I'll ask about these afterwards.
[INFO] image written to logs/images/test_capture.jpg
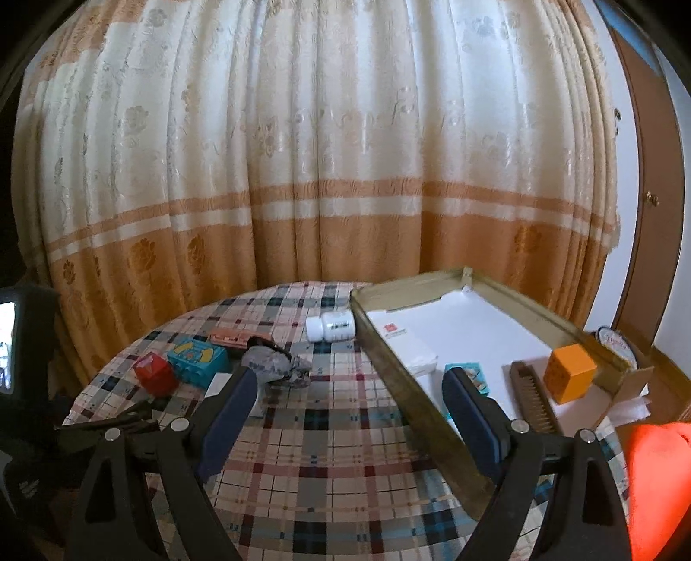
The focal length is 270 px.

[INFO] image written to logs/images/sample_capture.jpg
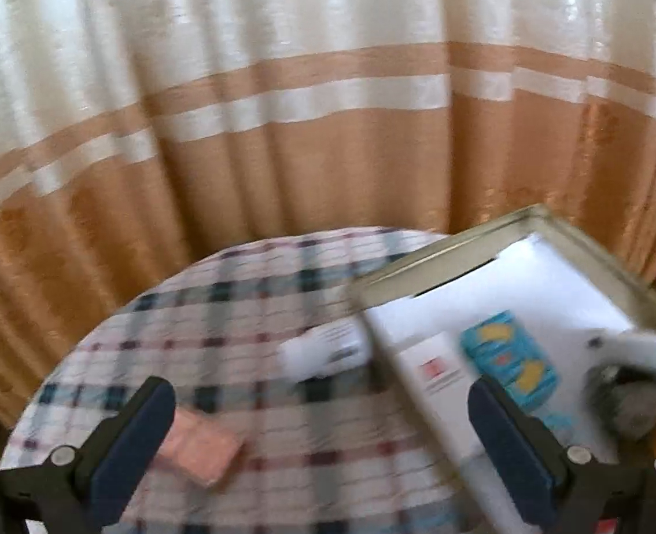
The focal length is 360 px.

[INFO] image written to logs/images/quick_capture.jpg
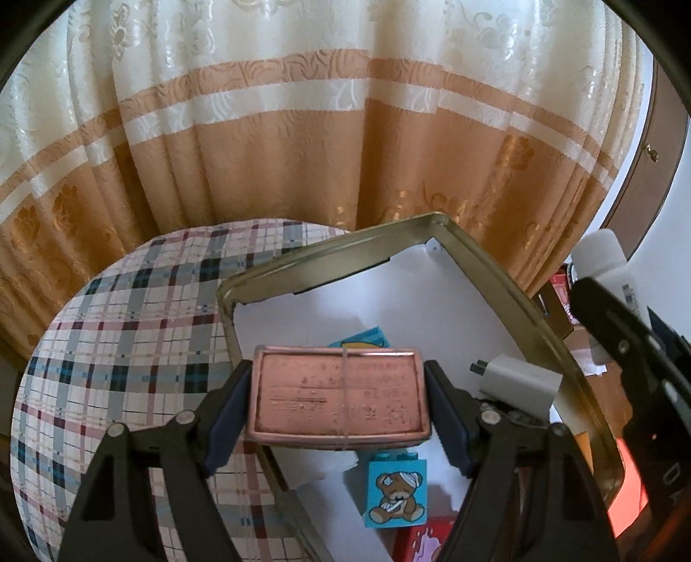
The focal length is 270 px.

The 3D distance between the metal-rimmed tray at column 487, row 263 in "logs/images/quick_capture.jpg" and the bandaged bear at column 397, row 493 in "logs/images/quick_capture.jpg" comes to 174 mm.
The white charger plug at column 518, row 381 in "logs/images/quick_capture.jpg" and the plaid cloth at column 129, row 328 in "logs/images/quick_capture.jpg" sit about 311 mm from each other.
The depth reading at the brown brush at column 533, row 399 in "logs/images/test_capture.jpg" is 175 mm.
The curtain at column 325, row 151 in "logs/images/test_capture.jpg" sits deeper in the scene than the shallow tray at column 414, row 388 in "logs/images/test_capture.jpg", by 228 mm.
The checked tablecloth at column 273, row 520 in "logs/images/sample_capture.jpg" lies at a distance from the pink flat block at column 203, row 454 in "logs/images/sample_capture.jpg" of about 59 mm.
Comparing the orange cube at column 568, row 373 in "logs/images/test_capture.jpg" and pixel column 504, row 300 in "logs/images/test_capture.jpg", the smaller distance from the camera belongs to the orange cube at column 568, row 373 in "logs/images/test_capture.jpg".
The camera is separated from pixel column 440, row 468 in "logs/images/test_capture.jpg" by 154 mm.
